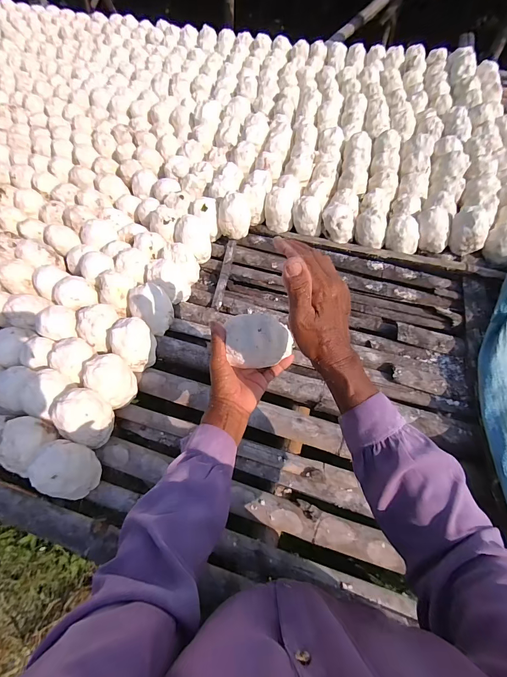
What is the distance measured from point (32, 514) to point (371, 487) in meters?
0.511

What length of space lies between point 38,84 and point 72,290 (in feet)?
3.123

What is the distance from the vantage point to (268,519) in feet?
1.686

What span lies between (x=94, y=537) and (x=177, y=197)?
2.420 ft

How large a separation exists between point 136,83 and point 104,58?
0.843ft

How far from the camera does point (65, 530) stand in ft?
1.617

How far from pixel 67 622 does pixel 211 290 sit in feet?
2.102

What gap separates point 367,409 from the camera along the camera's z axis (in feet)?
1.084

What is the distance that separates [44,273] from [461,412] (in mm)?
876

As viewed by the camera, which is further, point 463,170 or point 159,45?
point 159,45

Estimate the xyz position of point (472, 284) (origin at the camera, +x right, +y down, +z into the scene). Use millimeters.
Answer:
(501, -123, 741)

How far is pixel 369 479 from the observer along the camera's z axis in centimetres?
33.2

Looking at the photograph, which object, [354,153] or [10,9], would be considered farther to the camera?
[10,9]

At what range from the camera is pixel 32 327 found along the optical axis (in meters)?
0.651

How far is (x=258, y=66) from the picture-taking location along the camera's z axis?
1.199 m

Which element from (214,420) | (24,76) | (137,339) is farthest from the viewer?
(24,76)

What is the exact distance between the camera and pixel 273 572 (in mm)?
472

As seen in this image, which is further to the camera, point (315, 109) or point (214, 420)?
point (315, 109)

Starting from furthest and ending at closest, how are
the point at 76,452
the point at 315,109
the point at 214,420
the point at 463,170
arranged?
the point at 315,109 → the point at 463,170 → the point at 76,452 → the point at 214,420

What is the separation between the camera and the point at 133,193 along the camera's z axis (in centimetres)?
89.8

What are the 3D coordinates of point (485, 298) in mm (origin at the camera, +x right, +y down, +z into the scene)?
(521, -89, 726)

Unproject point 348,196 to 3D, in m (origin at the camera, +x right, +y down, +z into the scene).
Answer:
(0.244, -0.365, 0.835)

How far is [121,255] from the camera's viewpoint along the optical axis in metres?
0.703
